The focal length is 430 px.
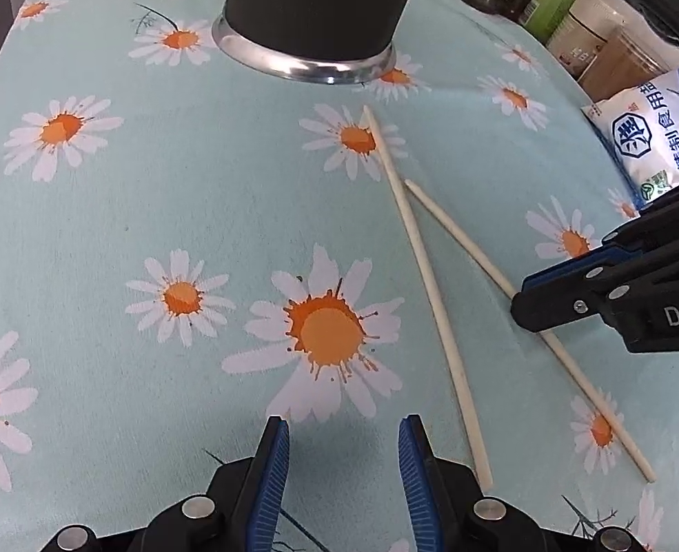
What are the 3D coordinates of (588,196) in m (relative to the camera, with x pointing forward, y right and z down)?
(0.245, 0.163, -0.057)

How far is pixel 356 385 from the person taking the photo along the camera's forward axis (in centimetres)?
14.3

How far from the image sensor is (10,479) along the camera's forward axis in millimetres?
95

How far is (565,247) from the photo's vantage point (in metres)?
0.211

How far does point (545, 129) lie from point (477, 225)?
139 millimetres

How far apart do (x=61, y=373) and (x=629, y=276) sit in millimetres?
184

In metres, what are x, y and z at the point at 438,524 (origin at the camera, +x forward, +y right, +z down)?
(0.071, 0.019, 0.048)

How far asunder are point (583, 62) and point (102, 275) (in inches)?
16.84

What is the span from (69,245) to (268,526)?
12.6 cm

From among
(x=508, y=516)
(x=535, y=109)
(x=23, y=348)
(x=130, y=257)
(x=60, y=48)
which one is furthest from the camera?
(x=535, y=109)

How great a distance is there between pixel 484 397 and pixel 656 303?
0.082 metres

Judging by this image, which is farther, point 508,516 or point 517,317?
point 517,317

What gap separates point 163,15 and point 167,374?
24.7 centimetres

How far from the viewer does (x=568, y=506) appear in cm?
13.6

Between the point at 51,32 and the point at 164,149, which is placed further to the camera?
the point at 51,32

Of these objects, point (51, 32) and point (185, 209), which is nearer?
point (185, 209)

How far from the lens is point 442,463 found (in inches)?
3.62

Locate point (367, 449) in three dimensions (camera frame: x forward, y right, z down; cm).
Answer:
(13.2, 0.9, 5.7)

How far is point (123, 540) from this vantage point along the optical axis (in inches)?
2.64

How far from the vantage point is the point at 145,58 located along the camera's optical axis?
0.206 meters

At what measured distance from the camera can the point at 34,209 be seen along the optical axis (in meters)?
0.144

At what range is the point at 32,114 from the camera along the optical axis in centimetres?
16.8

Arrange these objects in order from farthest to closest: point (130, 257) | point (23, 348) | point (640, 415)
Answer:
point (640, 415) → point (130, 257) → point (23, 348)
